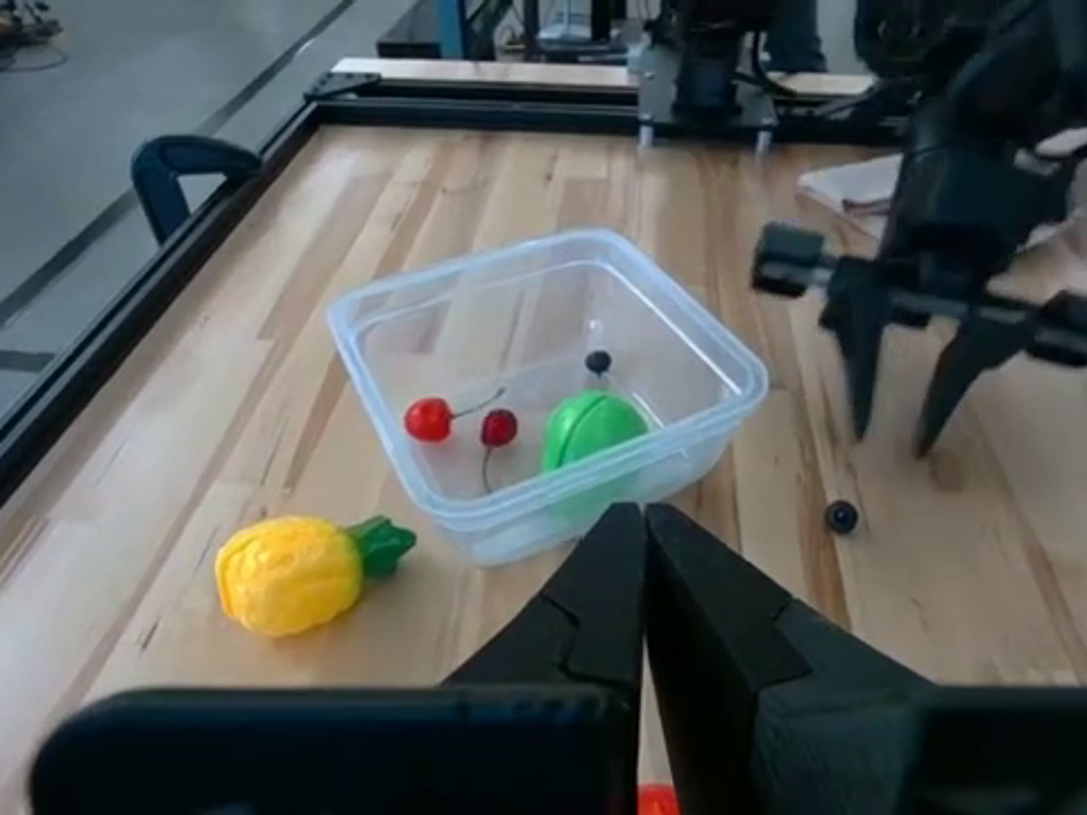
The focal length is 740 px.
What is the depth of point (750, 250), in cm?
53.7
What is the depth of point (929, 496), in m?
0.366
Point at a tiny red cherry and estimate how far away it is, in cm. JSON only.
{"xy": [429, 415], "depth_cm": 38.2}
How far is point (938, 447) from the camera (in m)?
0.391
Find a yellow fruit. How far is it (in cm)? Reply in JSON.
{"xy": [297, 564], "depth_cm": 29.0}
